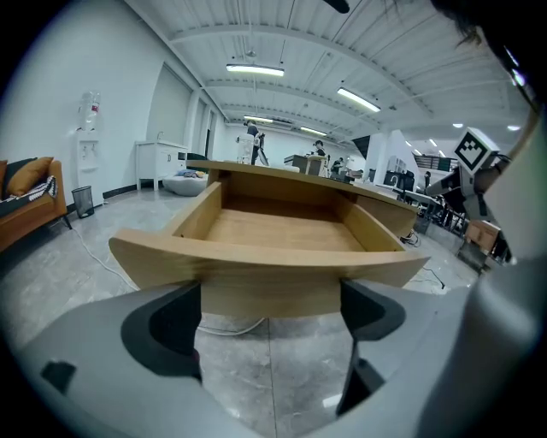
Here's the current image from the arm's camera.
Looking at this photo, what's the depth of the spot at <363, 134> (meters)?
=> 3.931m
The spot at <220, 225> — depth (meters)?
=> 0.231m
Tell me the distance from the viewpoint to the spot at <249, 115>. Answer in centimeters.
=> 447.7cm
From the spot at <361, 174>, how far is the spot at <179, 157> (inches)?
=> 238.4in
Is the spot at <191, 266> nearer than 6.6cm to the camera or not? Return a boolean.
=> false
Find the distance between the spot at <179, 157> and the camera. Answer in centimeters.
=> 208.9cm
